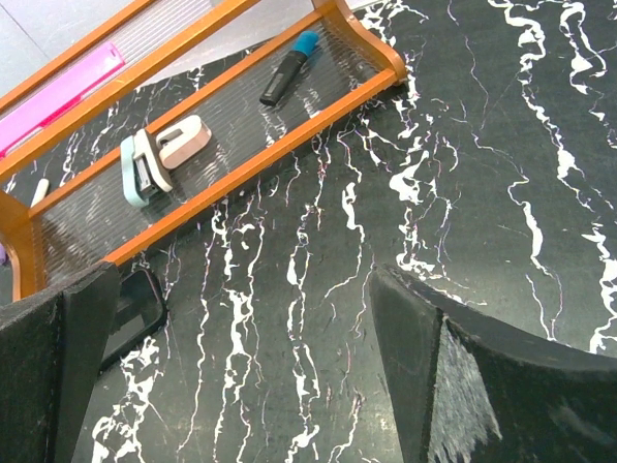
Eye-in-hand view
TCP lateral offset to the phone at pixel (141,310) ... 12 cm left.
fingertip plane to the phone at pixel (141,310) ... 14 cm.
